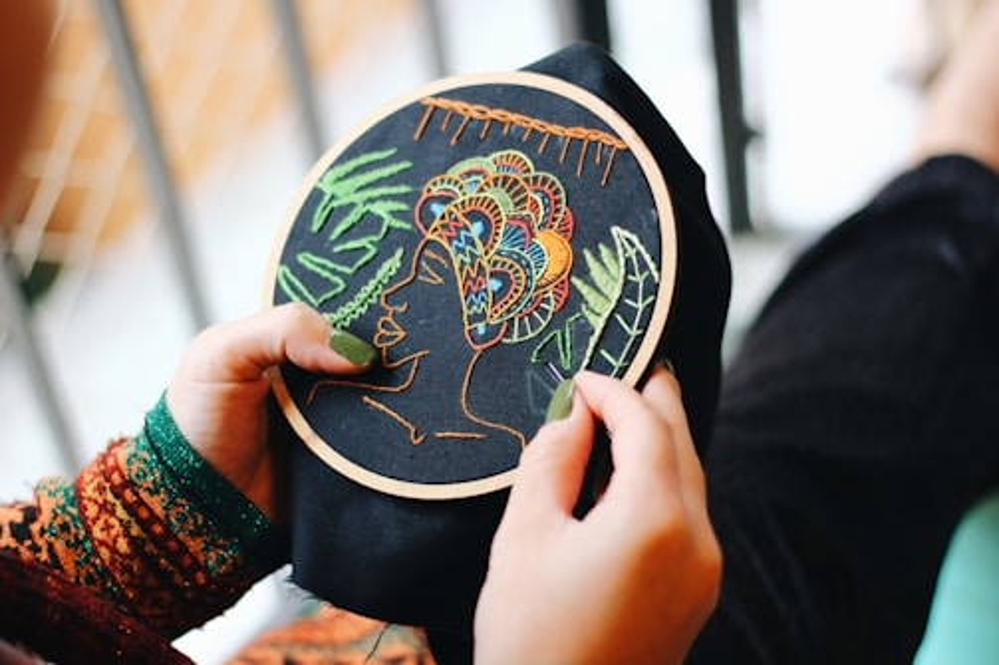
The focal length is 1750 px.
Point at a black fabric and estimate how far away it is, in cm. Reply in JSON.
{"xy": [457, 534], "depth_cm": 57.6}
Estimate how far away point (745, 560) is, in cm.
72.0
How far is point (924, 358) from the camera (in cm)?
78.9
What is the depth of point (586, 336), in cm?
57.2
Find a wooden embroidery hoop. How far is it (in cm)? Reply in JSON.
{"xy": [650, 330], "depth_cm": 56.2}
